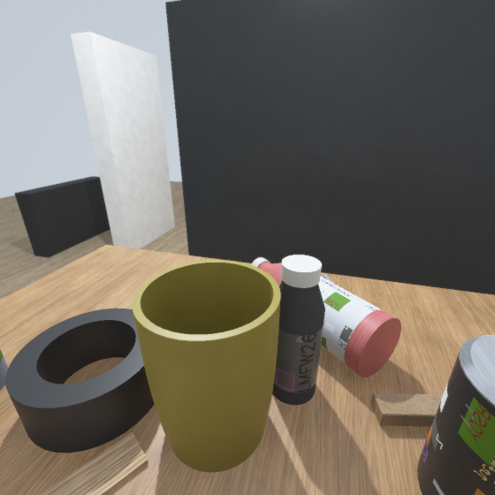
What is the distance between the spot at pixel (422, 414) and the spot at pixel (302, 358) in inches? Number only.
4

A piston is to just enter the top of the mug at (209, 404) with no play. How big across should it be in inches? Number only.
3

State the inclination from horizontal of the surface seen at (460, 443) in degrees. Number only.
90

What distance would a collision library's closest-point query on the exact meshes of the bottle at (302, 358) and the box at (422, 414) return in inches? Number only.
2

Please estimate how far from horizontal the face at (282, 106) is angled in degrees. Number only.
90

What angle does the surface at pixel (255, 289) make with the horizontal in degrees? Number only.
90

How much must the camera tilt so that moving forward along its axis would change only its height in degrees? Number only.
67

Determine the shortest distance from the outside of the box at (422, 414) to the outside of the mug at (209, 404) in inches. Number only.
4

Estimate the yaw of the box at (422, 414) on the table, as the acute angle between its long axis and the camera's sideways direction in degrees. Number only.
1

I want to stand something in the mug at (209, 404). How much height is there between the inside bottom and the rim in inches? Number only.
5

